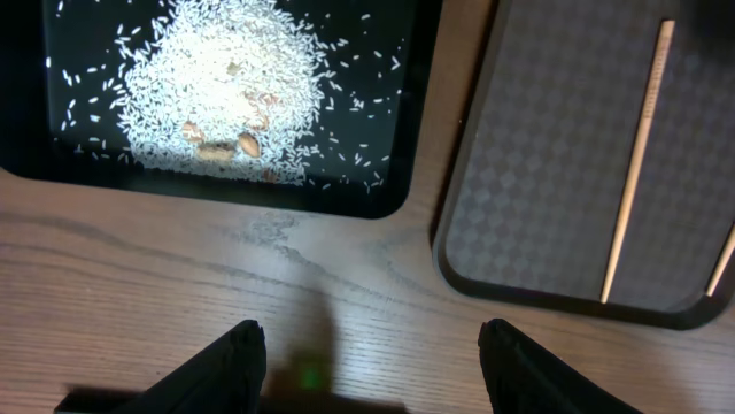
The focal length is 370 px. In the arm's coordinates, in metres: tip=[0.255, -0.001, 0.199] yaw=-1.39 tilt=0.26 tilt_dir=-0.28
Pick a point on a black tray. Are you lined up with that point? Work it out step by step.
Black tray: pixel (37, 156)
Spot straight below the gripper: (339, 191)
Offset right in the picture ≈ -0.207 m
Offset up in the picture ≈ 0.030 m
Picture right, in the arm's axes = (cos(yaw), sin(yaw)) = (cos(-1.39), sin(-1.39)) = (0.180, -0.984)
Picture up, in the arm's axes = (-sin(yaw), cos(yaw)) = (0.984, 0.180)
Move = offset right × picture right + offset up × picture up = -0.207 × (0.180, -0.984) + 0.030 × (0.984, 0.180) = (-0.008, 0.209) m
New position = tip + move = (0.255, -0.001) + (-0.008, 0.209) = (0.247, 0.208) m
Length of the move = √((-0.008)² + 0.209²) = 0.209 m
Lined up (within 0.02 m)? 0.209 ≥ 0.02, so no
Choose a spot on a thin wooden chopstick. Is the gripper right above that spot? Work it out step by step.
Thin wooden chopstick: pixel (667, 27)
Spot straight below the gripper: (339, 191)
Offset right in the picture ≈ 0.261 m
Offset up in the picture ≈ 0.130 m
Picture right, in the arm's axes = (cos(yaw), sin(yaw)) = (cos(-1.39), sin(-1.39)) = (0.180, -0.984)
Picture up, in the arm's axes = (-sin(yaw), cos(yaw)) = (0.984, 0.180)
Move = offset right × picture right + offset up × picture up = 0.261 × (0.180, -0.984) + 0.130 × (0.984, 0.180) = (0.175, -0.233) m
New position = tip + move = (0.255, -0.001) + (0.175, -0.233) = (0.430, -0.234) m
Length of the move = √(0.175² + (-0.233)²) = 0.291 m
Lined up (within 0.02 m)? 0.291 ≥ 0.02, so no
